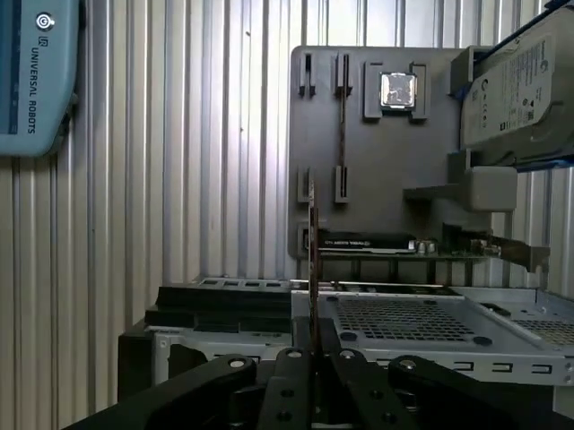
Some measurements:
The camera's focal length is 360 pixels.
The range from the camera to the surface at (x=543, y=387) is 21.9 cm.
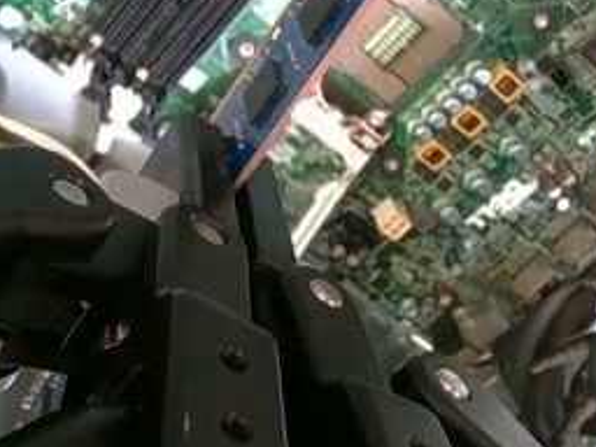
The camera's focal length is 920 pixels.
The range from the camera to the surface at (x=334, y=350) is 11.2 cm.
